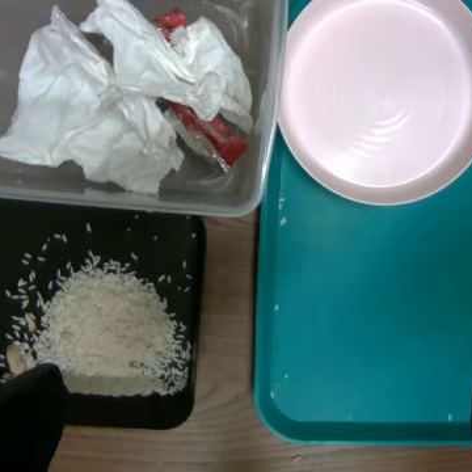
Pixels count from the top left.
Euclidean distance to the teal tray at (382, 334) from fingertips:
12.6 in.
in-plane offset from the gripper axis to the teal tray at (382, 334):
Right: 4.0 in, then down: 7.2 in.
